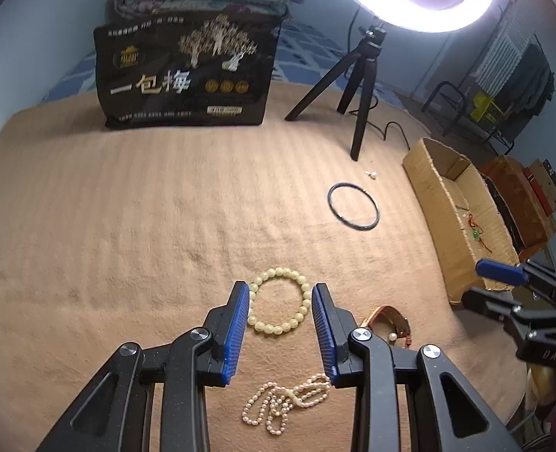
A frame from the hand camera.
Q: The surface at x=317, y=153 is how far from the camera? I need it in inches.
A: Approx. 12.6 in.
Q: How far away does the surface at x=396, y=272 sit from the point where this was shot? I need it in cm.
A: Approx. 24.6 cm.
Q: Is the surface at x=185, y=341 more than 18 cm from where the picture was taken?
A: No.
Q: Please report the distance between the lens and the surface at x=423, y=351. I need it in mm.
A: Approx. 62 mm.
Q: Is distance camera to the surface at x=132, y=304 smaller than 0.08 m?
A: No.
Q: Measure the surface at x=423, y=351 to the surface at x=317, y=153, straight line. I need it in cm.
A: Approx. 29.7 cm.
